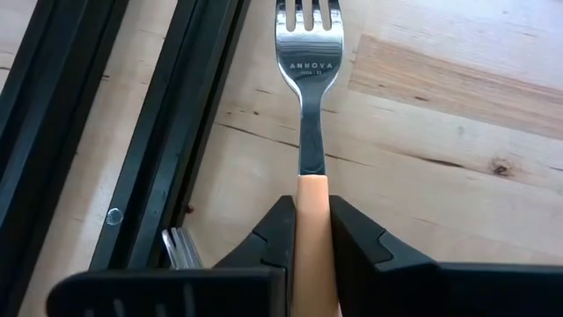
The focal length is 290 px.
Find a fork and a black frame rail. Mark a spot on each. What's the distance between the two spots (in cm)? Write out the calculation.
Fork: at (310, 49), depth ≈ 10.2 cm
Black frame rail: at (167, 146), depth ≈ 10.1 cm
Gap across the image ≈ 6.1 cm
Depth gap = 10.2 − 10.1 = 0.1 cm
Distance = √(gap across the image² + depth gap²) = √(6.1² + 0.1²) = 6.1 cm
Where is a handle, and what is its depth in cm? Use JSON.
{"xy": [315, 296], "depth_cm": 8.3}
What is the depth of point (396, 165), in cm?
11.0
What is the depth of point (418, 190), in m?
0.108
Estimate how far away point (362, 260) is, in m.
0.064
